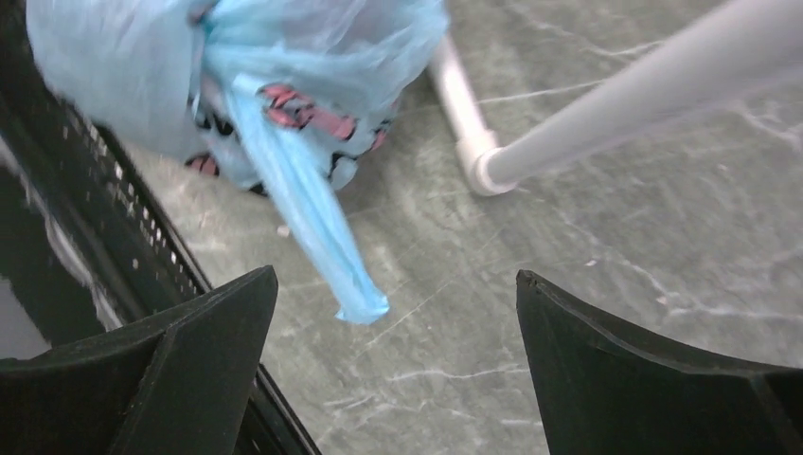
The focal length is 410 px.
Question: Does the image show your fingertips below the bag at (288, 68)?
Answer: Yes

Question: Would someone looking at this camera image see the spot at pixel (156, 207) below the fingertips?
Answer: No

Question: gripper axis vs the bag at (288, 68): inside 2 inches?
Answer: No

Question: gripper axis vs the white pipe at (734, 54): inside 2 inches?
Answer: No

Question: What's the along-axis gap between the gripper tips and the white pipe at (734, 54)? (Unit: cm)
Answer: 1.6 centimetres

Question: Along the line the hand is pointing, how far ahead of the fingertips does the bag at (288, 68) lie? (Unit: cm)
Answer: 12.9 centimetres

